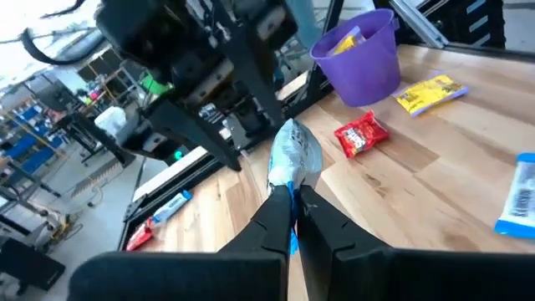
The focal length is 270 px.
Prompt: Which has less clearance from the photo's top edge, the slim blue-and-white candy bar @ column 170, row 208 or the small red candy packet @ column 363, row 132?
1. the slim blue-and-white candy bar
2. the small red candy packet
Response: 2. the small red candy packet

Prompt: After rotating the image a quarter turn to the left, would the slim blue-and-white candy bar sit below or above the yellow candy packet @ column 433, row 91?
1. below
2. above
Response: 1. below

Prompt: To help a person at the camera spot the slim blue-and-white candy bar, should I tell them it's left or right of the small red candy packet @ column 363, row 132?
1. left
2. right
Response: 1. left

